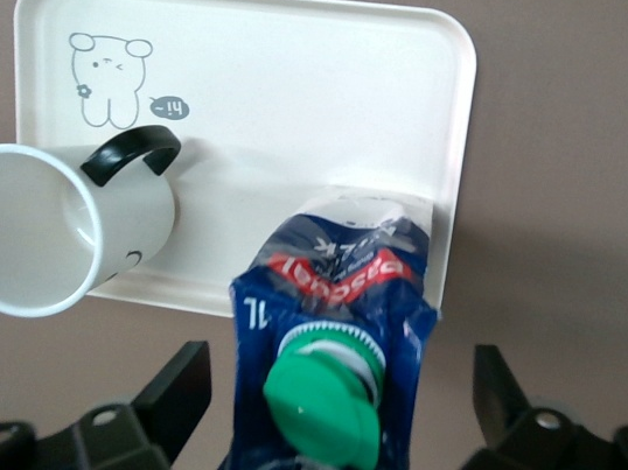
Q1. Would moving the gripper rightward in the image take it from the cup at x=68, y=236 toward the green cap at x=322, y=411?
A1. Yes

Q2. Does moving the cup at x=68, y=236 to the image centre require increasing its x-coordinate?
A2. Yes

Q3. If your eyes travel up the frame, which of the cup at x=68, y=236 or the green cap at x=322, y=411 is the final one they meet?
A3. The cup

